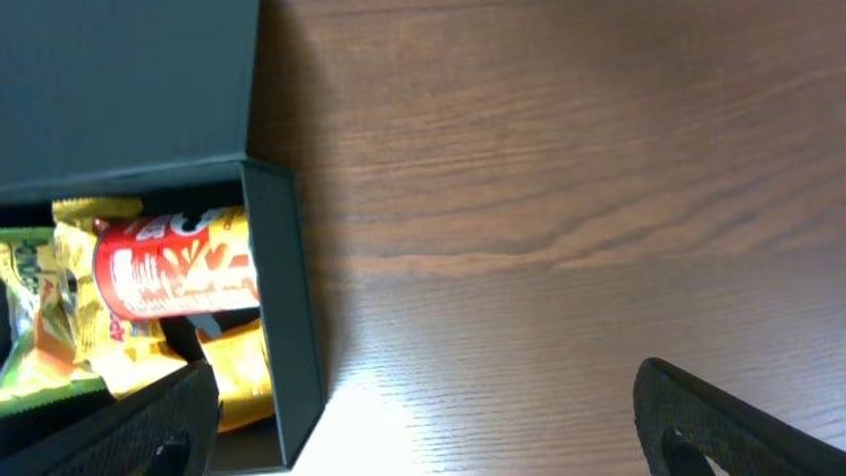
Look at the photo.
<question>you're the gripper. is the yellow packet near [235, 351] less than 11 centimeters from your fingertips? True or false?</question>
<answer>False.</answer>
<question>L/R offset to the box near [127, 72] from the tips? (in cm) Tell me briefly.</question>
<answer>Approximately 17.5 centimeters left.</answer>
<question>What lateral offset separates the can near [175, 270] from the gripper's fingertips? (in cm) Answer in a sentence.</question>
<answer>My estimate is 13.1 centimeters left.</answer>
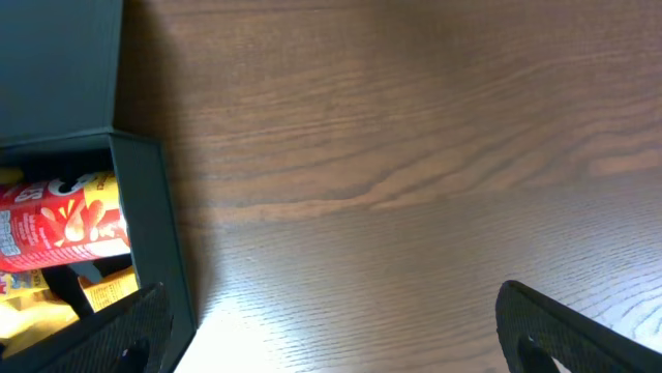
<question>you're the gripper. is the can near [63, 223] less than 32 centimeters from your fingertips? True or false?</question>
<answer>True.</answer>
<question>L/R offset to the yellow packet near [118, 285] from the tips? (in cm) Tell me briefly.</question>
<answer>Approximately 15.4 centimeters left.</answer>
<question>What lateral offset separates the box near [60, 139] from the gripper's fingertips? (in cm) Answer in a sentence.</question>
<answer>My estimate is 17.0 centimeters left.</answer>
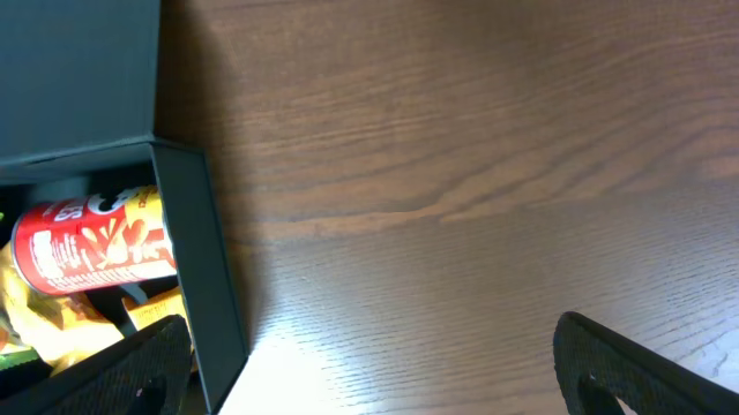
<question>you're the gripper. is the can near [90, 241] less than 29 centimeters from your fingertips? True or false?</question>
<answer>True.</answer>
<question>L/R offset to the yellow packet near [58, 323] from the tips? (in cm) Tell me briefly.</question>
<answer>Approximately 21.4 centimeters left.</answer>
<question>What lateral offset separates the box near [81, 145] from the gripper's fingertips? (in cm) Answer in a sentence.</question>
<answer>My estimate is 16.3 centimeters left.</answer>
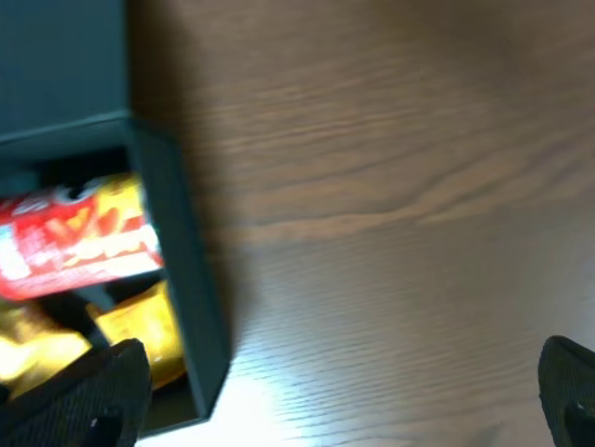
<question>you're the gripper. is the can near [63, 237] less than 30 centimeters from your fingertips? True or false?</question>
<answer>True.</answer>
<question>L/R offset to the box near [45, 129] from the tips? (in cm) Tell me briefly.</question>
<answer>Approximately 15.4 centimeters left.</answer>
